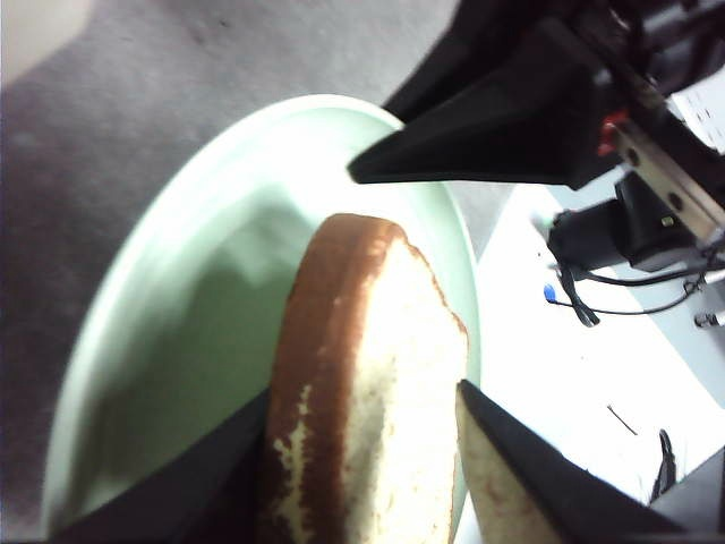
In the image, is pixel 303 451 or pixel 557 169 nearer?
pixel 303 451

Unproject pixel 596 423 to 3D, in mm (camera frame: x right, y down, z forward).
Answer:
(209, 140, 479)

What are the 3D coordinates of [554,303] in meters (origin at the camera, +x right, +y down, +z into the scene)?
(0.173, 0.029, 0.485)

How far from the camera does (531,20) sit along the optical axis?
0.18 meters

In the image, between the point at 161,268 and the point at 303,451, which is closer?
the point at 303,451

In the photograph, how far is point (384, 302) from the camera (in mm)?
101

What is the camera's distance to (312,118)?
0.493 feet

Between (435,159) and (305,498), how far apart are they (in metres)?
0.12

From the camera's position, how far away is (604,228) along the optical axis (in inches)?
18.51

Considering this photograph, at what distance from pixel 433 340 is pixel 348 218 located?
4.0 centimetres

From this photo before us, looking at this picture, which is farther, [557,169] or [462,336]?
[557,169]

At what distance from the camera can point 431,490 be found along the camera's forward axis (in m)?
0.13

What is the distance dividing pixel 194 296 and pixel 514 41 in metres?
0.14

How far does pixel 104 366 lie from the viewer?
94 millimetres

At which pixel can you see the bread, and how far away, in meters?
(363, 397), 0.094 meters

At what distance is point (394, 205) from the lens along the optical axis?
0.22 m

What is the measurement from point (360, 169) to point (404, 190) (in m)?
0.04

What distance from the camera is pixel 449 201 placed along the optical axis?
0.23 m
